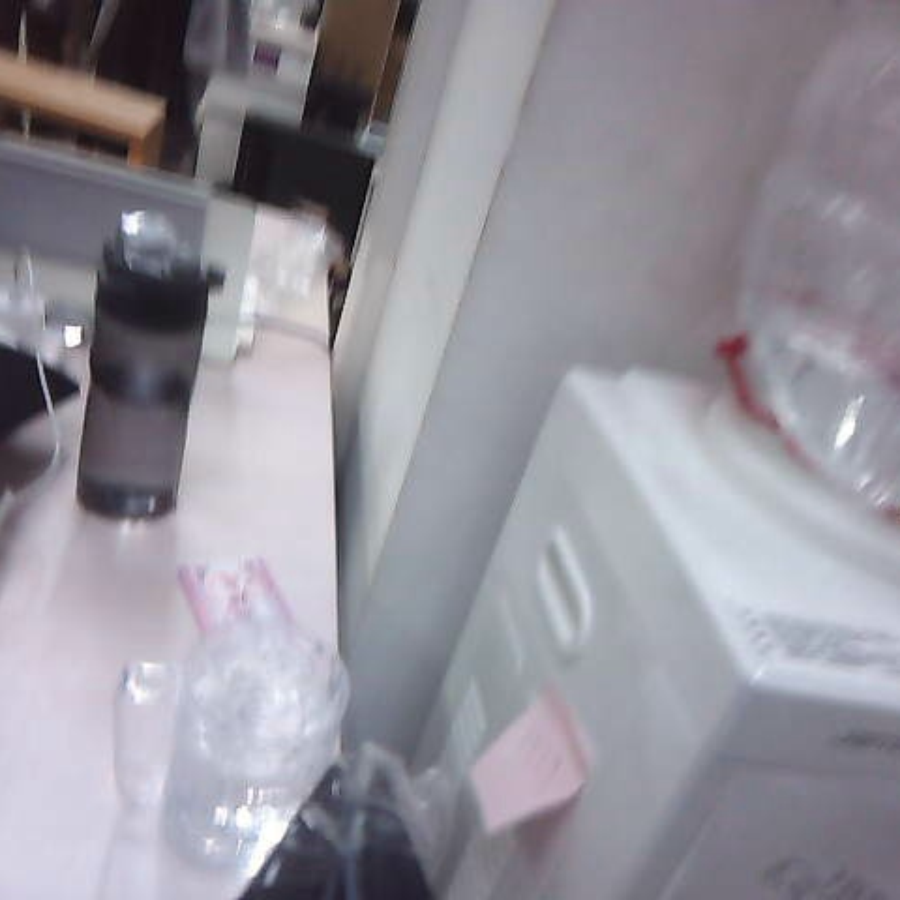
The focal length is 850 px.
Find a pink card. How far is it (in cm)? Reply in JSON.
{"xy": [535, 767], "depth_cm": 45.7}
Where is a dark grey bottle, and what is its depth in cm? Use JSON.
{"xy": [150, 285], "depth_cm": 53.3}
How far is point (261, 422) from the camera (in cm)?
78.6
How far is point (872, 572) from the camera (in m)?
0.397
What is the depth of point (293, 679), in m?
0.410
